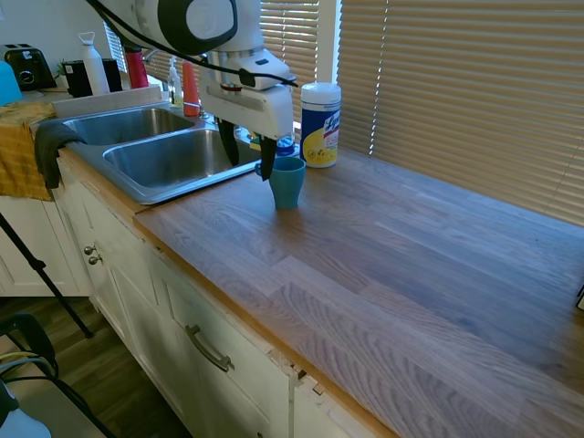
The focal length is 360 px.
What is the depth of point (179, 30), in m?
0.42
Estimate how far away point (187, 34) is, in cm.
42.2
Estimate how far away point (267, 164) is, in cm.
62.2
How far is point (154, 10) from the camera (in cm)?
41.1
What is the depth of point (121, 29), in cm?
47.8
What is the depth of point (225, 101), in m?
0.59
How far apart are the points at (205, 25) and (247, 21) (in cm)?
8.3
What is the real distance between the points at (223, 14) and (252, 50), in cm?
7.9
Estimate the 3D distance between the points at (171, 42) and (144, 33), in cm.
4.9
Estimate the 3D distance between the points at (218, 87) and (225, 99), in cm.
2.2
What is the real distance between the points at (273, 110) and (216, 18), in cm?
13.7
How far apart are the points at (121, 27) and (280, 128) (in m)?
0.25
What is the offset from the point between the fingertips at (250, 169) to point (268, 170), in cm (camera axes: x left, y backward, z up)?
-3.7, 3.8, -0.7
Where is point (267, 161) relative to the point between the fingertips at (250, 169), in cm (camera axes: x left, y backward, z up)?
-3.6, 5.4, 0.5
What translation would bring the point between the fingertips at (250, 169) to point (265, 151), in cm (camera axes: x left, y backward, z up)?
-3.3, 7.5, 2.0
